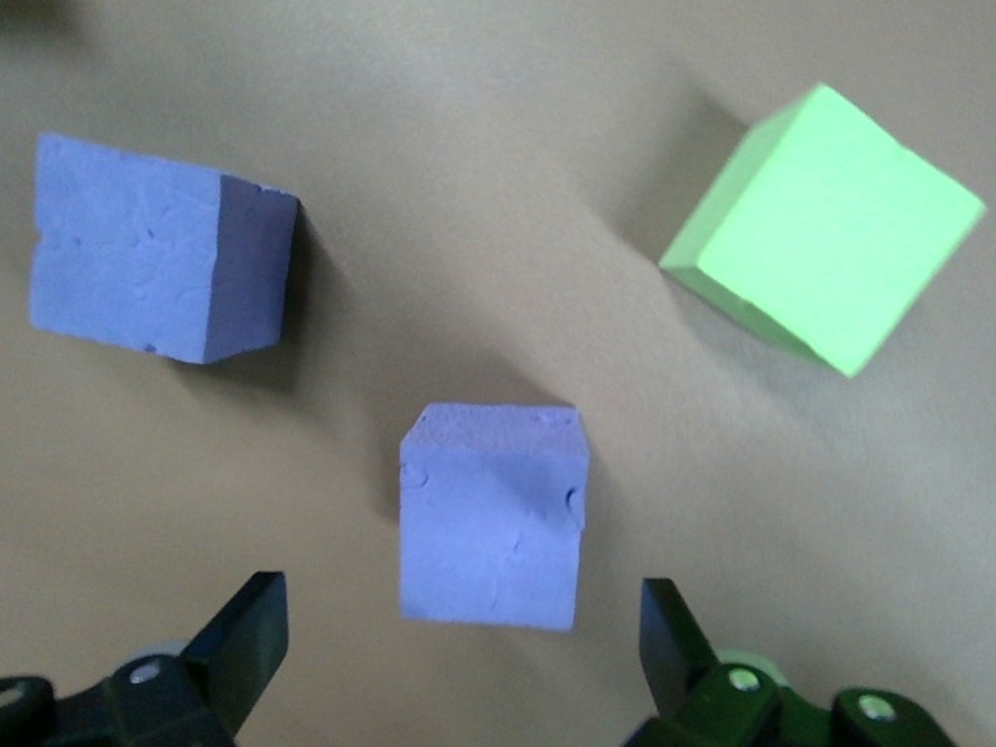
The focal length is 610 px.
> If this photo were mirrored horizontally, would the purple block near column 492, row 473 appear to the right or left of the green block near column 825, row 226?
right
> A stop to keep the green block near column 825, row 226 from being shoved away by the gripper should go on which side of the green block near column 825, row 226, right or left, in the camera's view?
right
